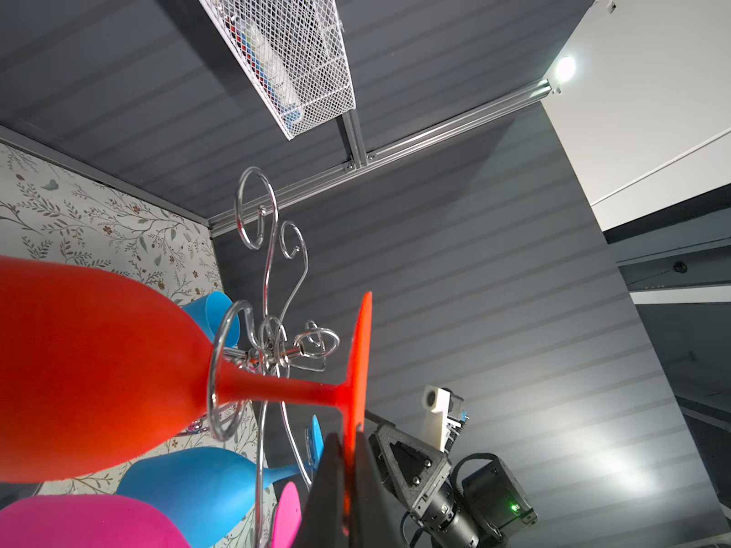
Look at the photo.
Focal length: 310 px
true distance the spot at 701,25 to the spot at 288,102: 1.99 m
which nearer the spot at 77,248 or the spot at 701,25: the spot at 77,248
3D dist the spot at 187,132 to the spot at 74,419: 0.57 m
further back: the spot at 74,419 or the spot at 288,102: the spot at 288,102
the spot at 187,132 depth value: 0.53 m
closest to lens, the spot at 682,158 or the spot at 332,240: the spot at 332,240
